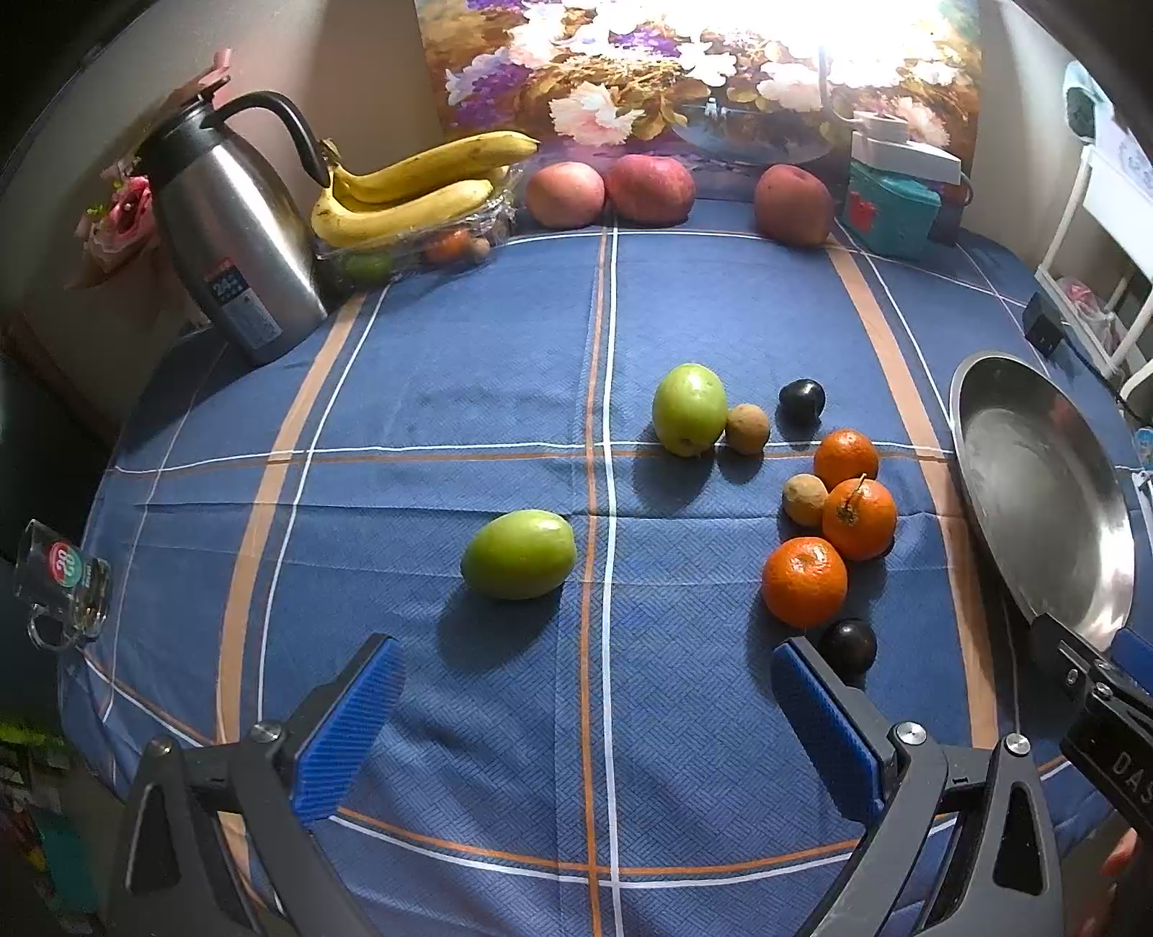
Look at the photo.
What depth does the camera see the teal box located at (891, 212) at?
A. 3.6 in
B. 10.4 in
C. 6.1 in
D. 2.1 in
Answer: B
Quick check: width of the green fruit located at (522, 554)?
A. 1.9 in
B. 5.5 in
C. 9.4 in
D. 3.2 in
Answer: A
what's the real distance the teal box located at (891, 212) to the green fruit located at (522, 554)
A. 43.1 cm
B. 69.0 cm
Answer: A
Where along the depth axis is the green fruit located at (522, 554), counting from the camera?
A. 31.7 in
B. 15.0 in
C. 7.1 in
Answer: C
